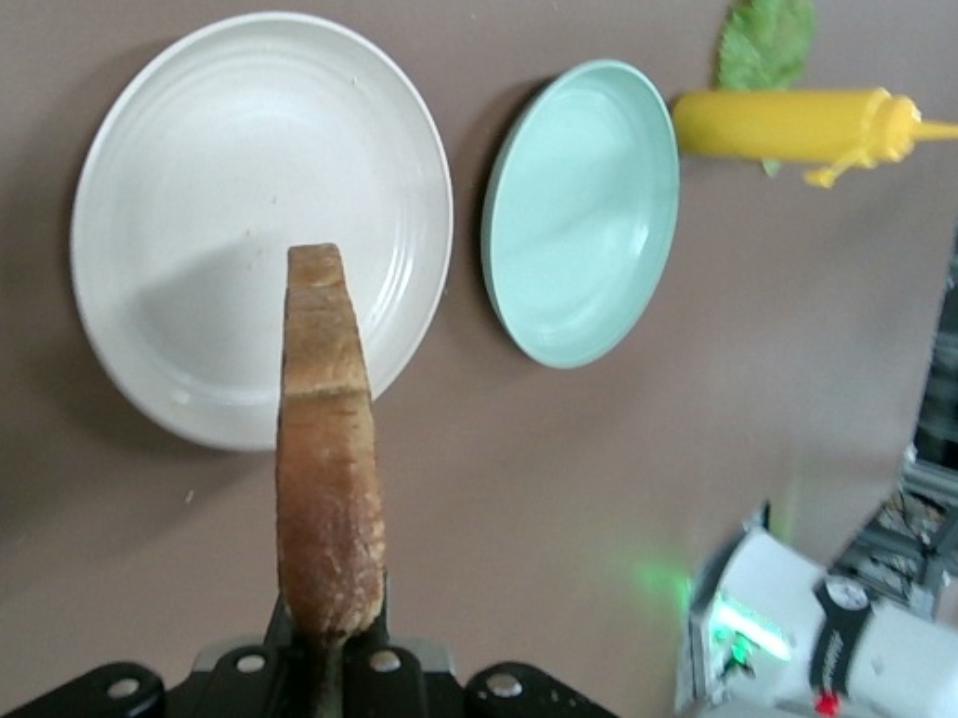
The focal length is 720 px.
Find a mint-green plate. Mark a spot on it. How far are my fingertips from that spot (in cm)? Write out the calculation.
Where the fingertips would meet: at (334, 606), depth ≈ 16.4 cm
Mint-green plate: at (582, 206), depth ≈ 50.0 cm
Ahead = object depth - fingertip depth = 50.0 - 16.4 = 33.6 cm
Right of the fingertips ≈ 15.1 cm
Down from the fingertips ≈ -15.1 cm
Straight-line distance = √(ahead² + right² + down²) = √(33.6² + 15.1² + (-15.1)²) = 39.8 cm
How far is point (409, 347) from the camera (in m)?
0.399
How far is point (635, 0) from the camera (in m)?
0.495
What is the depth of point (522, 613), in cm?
58.9
